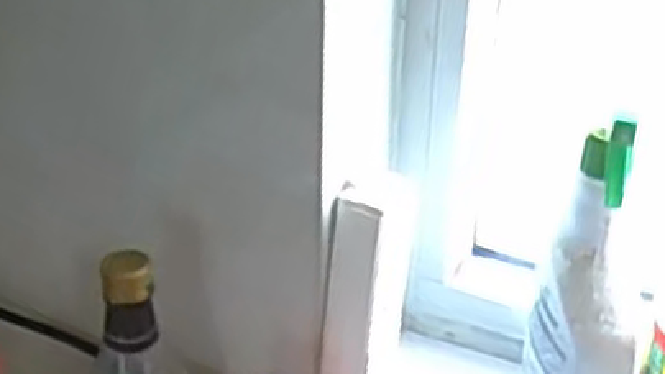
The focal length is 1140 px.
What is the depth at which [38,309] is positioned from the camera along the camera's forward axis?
844 mm

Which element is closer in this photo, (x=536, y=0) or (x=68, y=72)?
(x=536, y=0)

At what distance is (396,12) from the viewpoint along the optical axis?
2.307 feet

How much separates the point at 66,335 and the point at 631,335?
1.409 feet

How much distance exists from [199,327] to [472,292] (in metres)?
0.200

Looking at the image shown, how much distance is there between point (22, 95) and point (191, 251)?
0.610 feet

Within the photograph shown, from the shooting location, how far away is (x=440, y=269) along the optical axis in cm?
80.6

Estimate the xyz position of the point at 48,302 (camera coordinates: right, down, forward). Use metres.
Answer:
(-0.208, 0.085, 0.847)

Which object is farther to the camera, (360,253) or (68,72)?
(68,72)

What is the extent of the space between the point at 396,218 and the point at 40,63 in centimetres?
29.5

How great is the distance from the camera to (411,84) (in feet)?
2.381

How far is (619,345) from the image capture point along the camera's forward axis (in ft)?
2.071

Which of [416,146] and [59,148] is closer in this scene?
[416,146]

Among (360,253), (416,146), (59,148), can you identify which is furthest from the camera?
(59,148)

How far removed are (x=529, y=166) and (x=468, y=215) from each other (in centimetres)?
5.5

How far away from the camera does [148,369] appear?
27.28 inches

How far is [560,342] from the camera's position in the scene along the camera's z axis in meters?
0.645

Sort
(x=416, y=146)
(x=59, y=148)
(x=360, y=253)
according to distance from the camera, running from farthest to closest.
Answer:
(x=59, y=148) > (x=416, y=146) > (x=360, y=253)

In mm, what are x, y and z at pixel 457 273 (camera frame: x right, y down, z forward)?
(89, 62, 811)

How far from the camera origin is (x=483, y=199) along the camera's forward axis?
2.614 feet

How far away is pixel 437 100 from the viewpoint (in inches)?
28.59

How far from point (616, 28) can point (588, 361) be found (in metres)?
0.234

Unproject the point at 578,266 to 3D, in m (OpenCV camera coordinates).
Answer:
(0.138, 0.045, 0.635)
